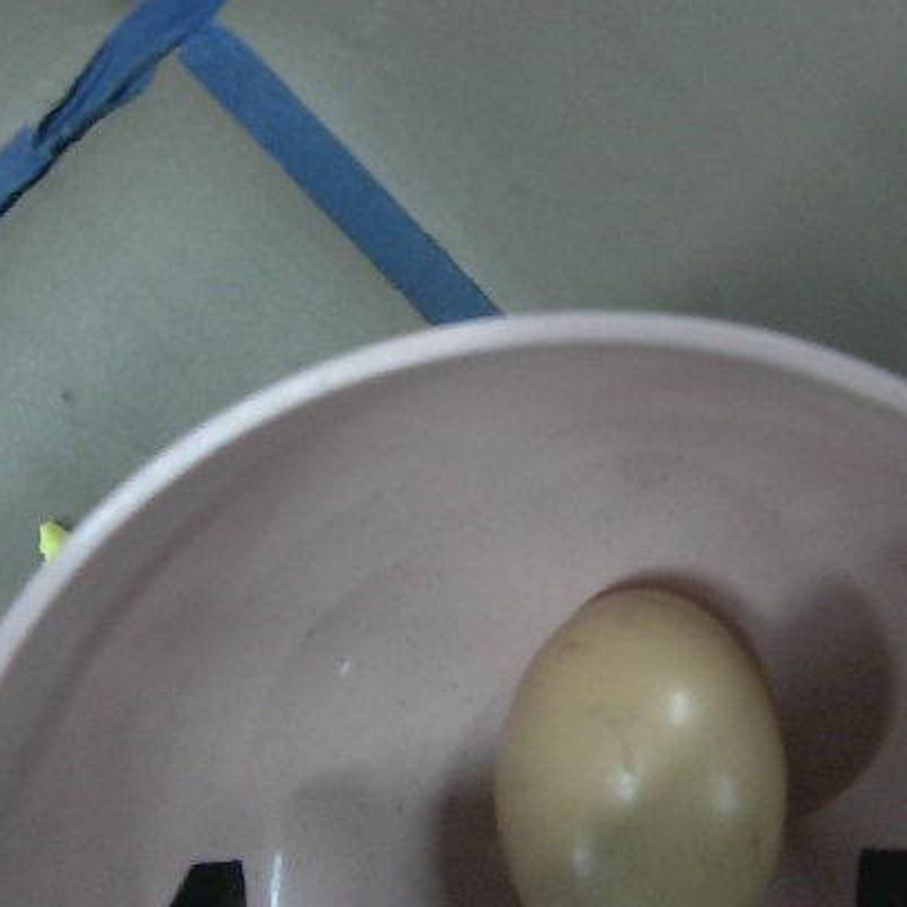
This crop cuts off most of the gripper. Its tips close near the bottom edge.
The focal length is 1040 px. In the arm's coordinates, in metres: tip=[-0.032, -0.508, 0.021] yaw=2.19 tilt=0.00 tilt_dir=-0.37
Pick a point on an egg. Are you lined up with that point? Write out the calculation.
Egg: at (639, 787)
Going straight down, the gripper lands at: (545, 888)
Error right in the picture ≈ 0.012 m
Error up in the picture ≈ 0.022 m
Picture right, in the arm's axes = (cos(yaw), sin(yaw)) = (cos(2.19), sin(2.19)) = (-0.580, 0.814)
Picture up, in the arm's axes = (-sin(yaw), cos(yaw)) = (-0.814, -0.580)
Move = error right × picture right + error up × picture up = 0.012 × (-0.580, 0.814) + 0.022 × (-0.814, -0.580) = (-0.025, -0.003) m
Goal = tip + move = (-0.032, -0.508) + (-0.025, -0.003) = (-0.057, -0.511) m
Length of the move = √((-0.025)² + (-0.003)²) = 0.025 m
Lined up (within 0.02 m)? 0.025 ≥ 0.02, so no
